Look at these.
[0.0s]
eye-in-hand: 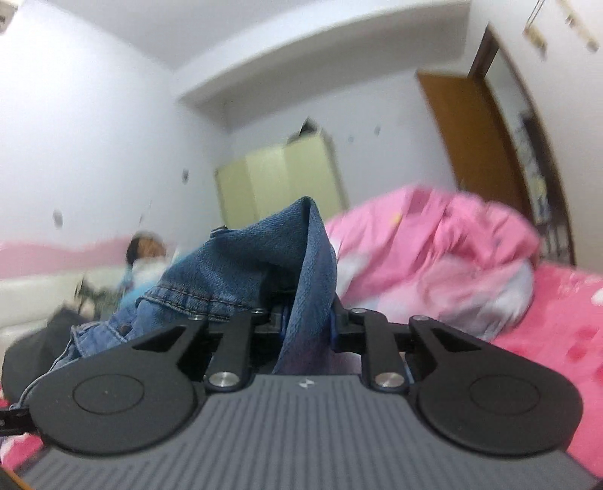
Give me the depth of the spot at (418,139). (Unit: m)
approx. 2.4 metres

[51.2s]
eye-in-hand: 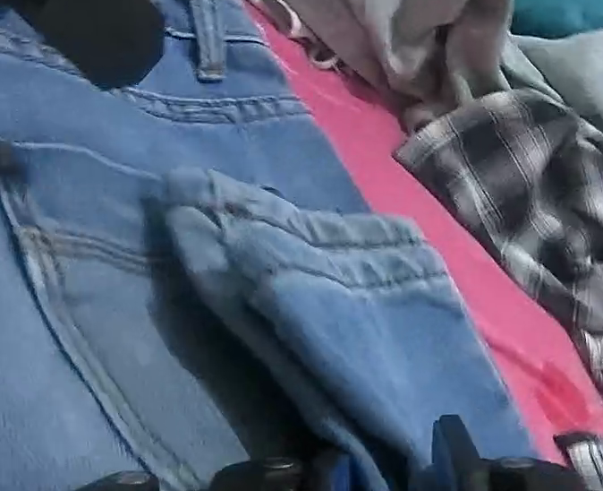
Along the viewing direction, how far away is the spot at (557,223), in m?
approx. 0.5 metres

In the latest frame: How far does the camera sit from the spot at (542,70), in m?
approx. 0.5 metres

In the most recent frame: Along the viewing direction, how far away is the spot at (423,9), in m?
approx. 0.5 metres

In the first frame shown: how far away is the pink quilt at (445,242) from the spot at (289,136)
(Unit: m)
approx. 2.4 metres

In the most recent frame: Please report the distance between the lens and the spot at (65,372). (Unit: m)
approx. 0.1 metres

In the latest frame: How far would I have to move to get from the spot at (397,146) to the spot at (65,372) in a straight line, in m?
approx. 0.4 metres

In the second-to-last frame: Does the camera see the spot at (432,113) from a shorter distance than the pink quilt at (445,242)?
no

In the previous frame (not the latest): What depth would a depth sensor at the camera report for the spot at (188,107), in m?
approx. 2.4 metres

